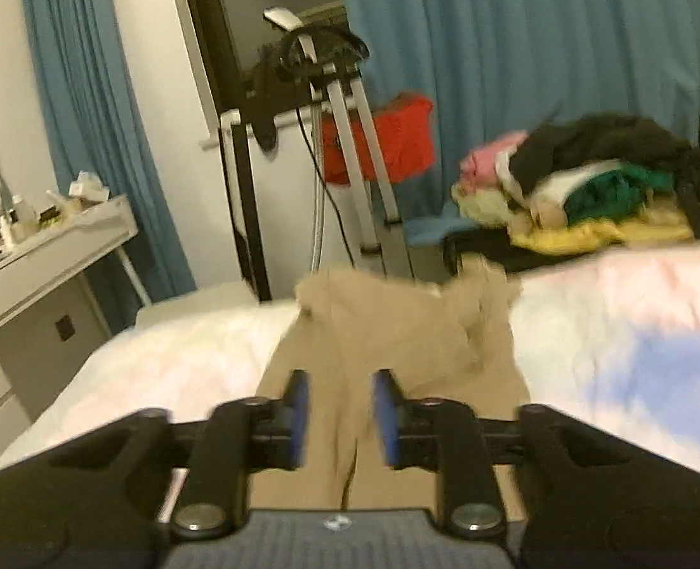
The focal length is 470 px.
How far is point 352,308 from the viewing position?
0.502 m

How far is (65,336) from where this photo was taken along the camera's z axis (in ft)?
5.714

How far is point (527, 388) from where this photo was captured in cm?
37.9

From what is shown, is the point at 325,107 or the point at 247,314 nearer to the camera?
the point at 247,314

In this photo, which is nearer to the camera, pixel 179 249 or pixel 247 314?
pixel 247 314

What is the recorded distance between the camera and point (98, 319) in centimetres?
196.2

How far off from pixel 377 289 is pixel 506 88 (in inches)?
44.70

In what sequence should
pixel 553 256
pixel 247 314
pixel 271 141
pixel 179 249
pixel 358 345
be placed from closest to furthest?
pixel 358 345 < pixel 247 314 < pixel 553 256 < pixel 271 141 < pixel 179 249

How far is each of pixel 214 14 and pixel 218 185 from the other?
715 millimetres

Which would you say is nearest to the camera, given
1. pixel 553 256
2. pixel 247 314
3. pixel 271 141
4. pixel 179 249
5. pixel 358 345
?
pixel 358 345

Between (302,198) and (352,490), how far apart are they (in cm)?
146.9

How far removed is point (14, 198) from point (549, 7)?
6.590 ft

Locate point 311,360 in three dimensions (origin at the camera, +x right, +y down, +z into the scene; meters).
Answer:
(-0.038, 0.075, 0.465)

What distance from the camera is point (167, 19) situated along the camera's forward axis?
5.032ft

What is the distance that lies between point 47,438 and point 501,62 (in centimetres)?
148.8

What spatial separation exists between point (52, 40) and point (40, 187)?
651 millimetres

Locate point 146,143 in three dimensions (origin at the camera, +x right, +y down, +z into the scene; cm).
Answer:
(-83.7, -58.0, 175.4)

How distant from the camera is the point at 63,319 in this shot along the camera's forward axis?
1.749 metres

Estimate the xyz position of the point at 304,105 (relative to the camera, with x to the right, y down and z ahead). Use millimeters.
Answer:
(-160, -633, 1577)

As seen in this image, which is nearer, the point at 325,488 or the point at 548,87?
the point at 325,488

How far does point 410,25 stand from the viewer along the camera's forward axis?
1.296 metres

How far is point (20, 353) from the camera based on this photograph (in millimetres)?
1461

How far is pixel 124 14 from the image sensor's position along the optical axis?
5.062ft
